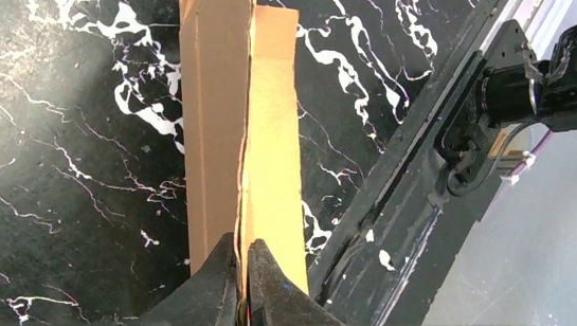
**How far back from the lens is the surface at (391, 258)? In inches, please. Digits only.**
17.9

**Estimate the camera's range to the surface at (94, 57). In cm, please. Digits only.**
29.5

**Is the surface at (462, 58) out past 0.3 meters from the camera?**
yes

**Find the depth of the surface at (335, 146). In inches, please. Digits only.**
16.2

